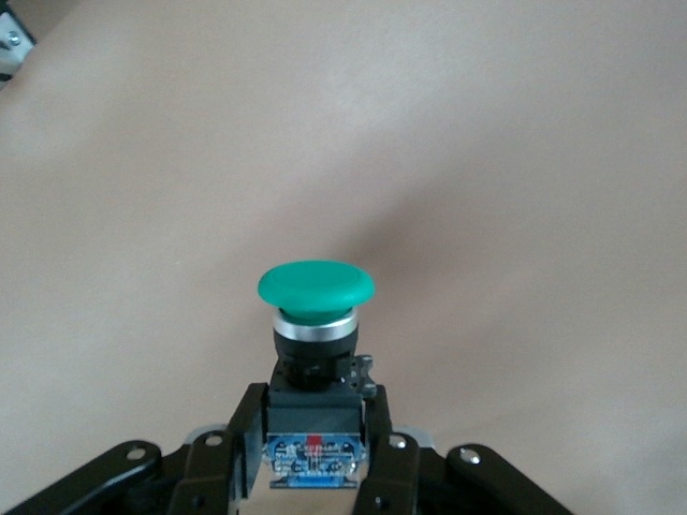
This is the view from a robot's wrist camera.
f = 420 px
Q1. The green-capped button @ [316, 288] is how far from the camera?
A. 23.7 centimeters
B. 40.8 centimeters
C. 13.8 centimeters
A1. C. 13.8 centimeters

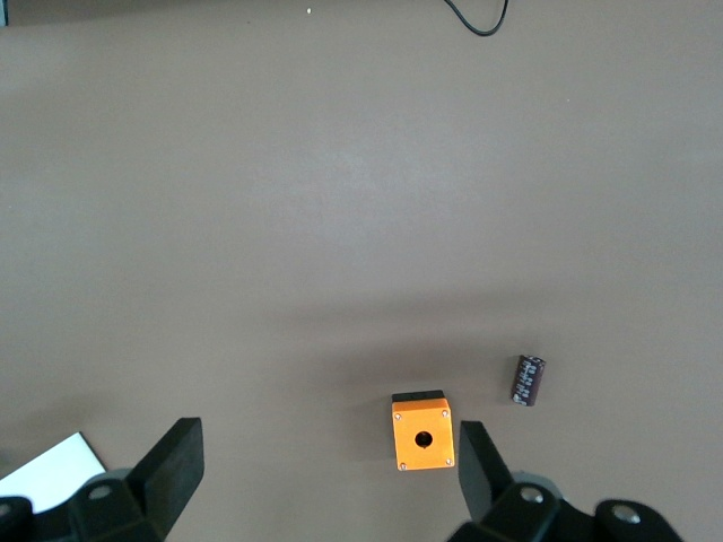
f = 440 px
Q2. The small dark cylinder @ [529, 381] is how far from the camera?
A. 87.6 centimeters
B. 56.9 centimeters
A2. B. 56.9 centimeters

